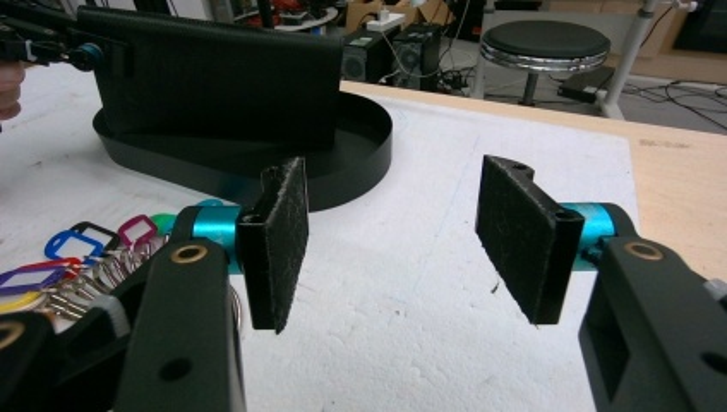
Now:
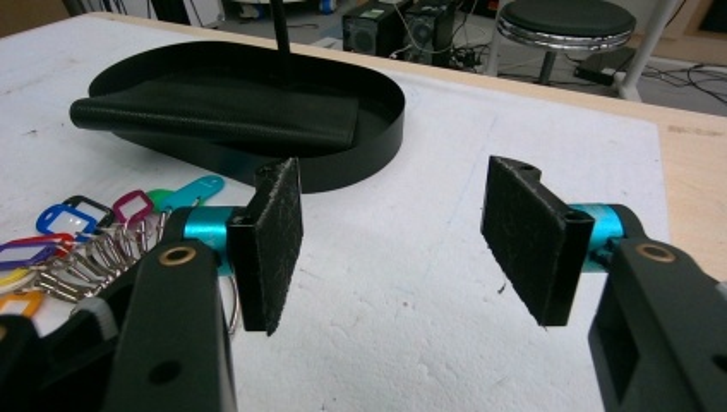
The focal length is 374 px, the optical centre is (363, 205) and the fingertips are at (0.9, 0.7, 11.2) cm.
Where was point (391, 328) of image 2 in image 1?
[385, 335]
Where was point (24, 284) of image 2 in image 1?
[36, 306]
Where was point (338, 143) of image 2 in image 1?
[331, 164]
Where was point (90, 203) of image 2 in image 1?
[96, 229]
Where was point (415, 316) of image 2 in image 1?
[407, 323]
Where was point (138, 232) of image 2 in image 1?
[142, 254]
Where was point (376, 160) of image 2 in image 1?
[366, 180]
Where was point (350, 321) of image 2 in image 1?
[346, 330]
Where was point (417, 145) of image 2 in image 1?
[405, 165]
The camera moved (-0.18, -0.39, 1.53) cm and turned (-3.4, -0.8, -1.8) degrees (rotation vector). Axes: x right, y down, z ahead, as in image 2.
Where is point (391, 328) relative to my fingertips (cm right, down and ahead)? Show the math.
Same point in image 1: (385, 335)
Lens distortion: small
Corrected for the turn = (385, 335) rotated by (3.4, 0.8, 1.8) degrees = (386, 311)
Disparity in y = 311 − 328 = -17 px
Pixels from centre = 311 − 205 = 106 px
Depth = (focal length × move down − pixels from centre × move ahead) ÷ disparity = (374 × (-0.39) − 106 × 1.53) ÷ (-17) = (-145.86 − 162.18) ÷ (-17) = -308.04 ÷ (-17) = 18.1 cm
Right of the camera = (x − centre x) × depth ÷ focal length = (391 − 363) × 18.1 ÷ 374 = 1.4 cm
Down from the camera = (y − centre y) × depth ÷ focal length = (328 − 205) × 18.1 ÷ 374 = 6.0 cm
Offset = (right, down, depth) − fingertips = (1.4, 6.0, 18.1) − (0.9, 0.7, 11.2) = (0.5, 5.3, 6.9) cm
Between the fingers? no
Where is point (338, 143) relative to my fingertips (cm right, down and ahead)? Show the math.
Same point in image 1: (331, 164)
Lens distortion: small
Corrected for the turn = (331, 164) rotated by (3.4, 0.8, 1.8) degrees = (338, 141)
Disparity in y = 141 − 143 = -2 px, too small to triangulate
Depth by eye ≈ 24.6 cm
Right of the camera = (x − centre x) × depth ÷ focal length = (338 − 363) × 24.6 ÷ 374 = -1.6 cm
Down from the camera = (y − centre y) × depth ÷ focal length = (143 − 205) × 24.6 ÷ 374 = -4.1 cm
Offset = (right, down, depth) − fingertips = (-1.6, -4.1, 24.6) − (0.9, 0.7, 11.2) = (-2.5, -4.8, 13.4) cm
Between the fingers? no
